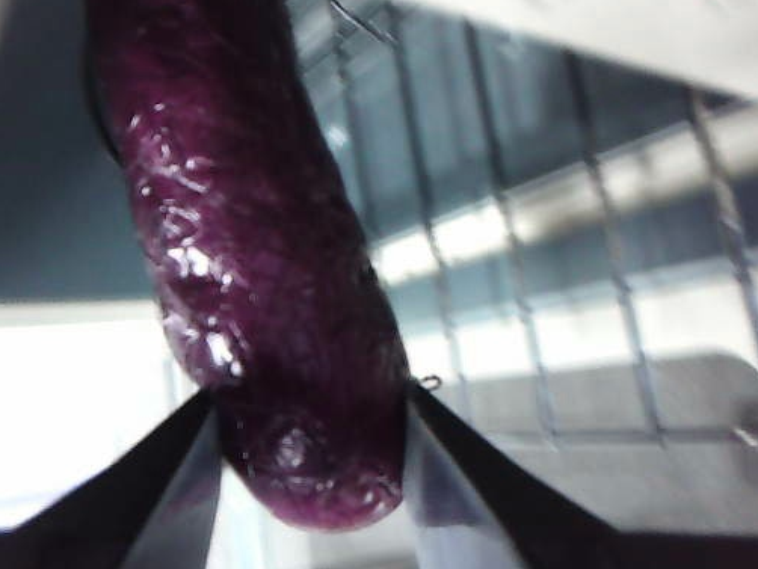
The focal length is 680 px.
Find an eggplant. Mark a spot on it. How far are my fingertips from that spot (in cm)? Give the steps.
Where the fingertips would meet: pixel (318, 400), depth ≈ 13.4 cm
Eggplant: pixel (263, 302), depth ≈ 10.6 cm
Forward = object depth - fingertip depth = 10.6 - 13.4 = -2.8 cm
Right of the fingertips ≈ -0.9 cm
Down from the fingertips ≈ -2.1 cm
Total distance = √(forward² + right² + down²) = √((-2.8)² + (-0.9)² + (-2.1)²) = 3.6 cm
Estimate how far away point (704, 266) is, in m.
0.190
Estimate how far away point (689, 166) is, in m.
0.192
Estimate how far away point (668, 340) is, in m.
0.199
